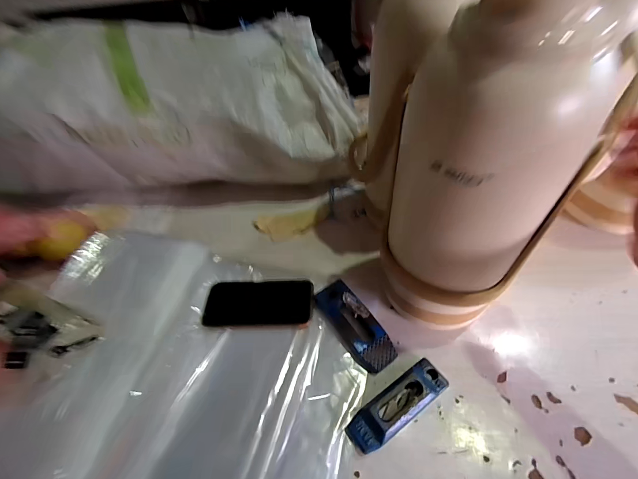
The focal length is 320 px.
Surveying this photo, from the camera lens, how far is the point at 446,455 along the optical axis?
354 mm

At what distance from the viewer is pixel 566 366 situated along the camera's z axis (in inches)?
15.75

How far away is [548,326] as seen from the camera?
44.3 centimetres

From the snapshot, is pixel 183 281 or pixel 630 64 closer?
pixel 630 64

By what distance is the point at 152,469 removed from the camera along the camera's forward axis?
1.228ft

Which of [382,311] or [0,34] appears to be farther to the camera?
[0,34]

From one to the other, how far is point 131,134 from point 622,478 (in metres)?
0.803

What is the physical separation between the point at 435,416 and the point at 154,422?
35.1 centimetres

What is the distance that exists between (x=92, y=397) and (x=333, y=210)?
455mm

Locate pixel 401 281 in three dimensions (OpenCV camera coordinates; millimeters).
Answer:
(106, 54, 403)

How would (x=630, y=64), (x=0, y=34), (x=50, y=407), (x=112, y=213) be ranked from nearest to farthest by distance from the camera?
(x=630, y=64) → (x=50, y=407) → (x=112, y=213) → (x=0, y=34)

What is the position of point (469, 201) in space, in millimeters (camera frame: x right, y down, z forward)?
(135, -34, 284)

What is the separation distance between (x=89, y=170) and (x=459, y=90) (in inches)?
26.80

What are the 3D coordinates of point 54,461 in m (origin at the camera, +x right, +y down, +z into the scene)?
(-0.314, 0.264, 0.384)

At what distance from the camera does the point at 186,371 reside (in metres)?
0.436

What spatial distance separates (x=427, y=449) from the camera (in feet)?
1.178

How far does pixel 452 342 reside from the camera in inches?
17.17

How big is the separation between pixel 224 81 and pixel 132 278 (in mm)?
368

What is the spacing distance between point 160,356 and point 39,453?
0.161m

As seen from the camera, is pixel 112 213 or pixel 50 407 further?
pixel 112 213

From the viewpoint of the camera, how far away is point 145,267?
554 millimetres

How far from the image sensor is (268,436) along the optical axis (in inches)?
14.92

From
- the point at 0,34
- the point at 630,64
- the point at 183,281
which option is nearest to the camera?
the point at 630,64
